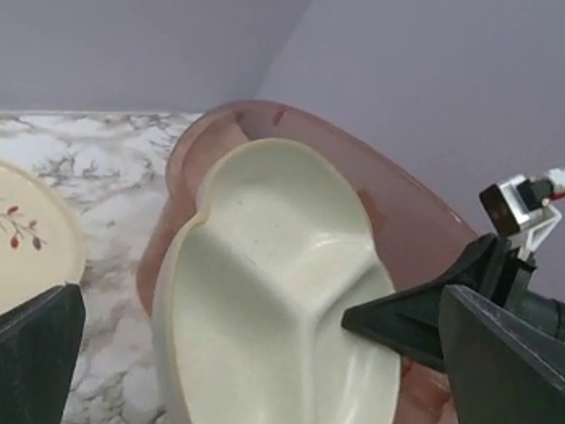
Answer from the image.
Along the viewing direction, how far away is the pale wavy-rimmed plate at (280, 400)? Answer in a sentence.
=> The distance between the camera and the pale wavy-rimmed plate at (280, 400) comes out to 34.2cm.
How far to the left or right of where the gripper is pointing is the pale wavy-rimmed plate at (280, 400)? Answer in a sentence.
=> Measured left/right from the fingertips, the pale wavy-rimmed plate at (280, 400) sits 0.3cm to the right.
